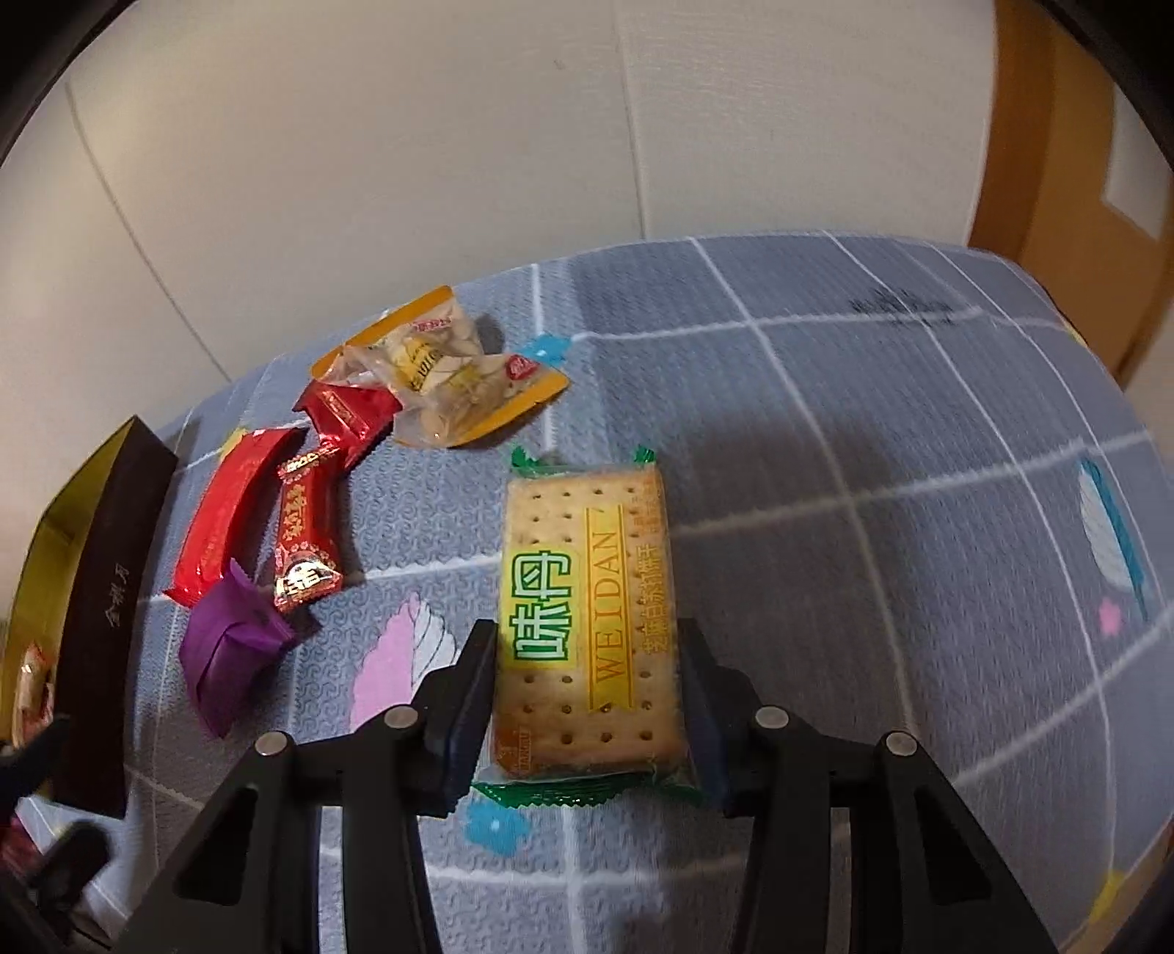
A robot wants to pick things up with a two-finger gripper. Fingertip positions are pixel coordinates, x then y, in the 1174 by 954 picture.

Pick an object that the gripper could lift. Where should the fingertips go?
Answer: [[345, 432], [480, 312]]

